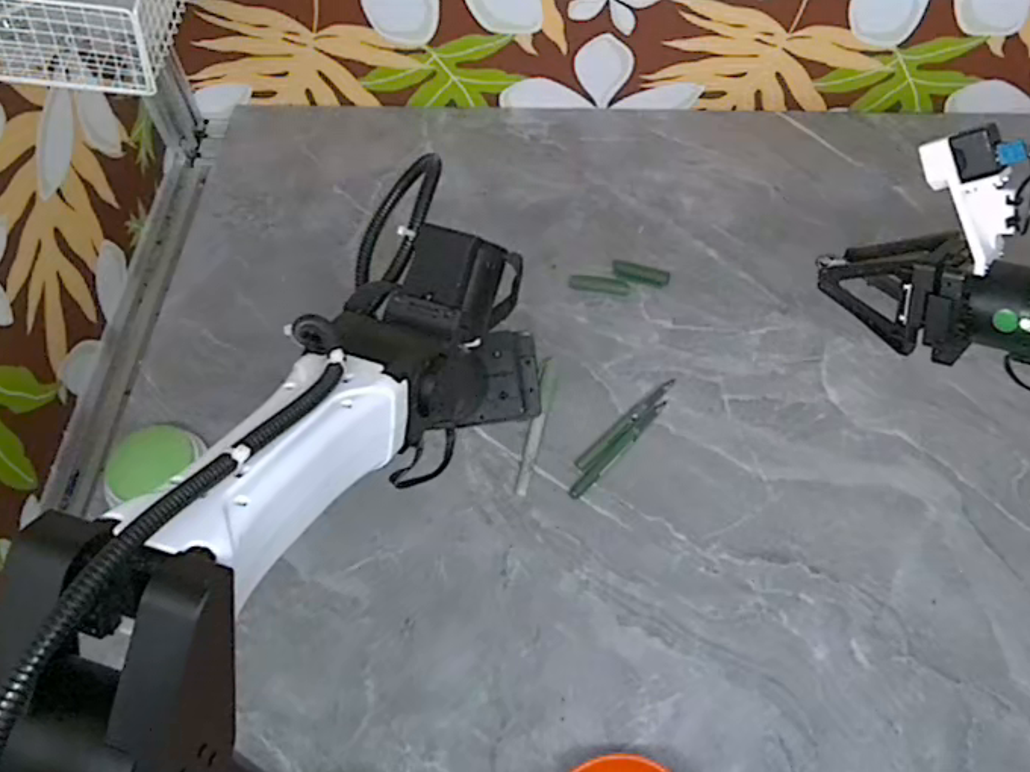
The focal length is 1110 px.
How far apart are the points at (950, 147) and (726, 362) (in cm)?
40.2
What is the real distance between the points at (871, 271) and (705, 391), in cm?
33.8
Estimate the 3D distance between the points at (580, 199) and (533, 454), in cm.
30.7
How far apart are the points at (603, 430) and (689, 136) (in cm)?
37.8
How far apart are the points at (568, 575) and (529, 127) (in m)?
0.521
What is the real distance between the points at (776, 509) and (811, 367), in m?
0.150
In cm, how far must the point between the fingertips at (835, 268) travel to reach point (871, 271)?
5.5
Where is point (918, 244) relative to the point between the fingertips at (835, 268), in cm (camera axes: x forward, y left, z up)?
-0.3, -5.7, 1.7
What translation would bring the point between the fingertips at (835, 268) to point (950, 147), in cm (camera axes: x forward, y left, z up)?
-6.9, -6.2, 7.9
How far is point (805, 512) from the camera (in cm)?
94.9
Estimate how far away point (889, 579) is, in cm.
91.0
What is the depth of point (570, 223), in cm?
115.2
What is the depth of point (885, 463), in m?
0.973
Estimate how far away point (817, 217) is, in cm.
115.2
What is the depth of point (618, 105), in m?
1.256
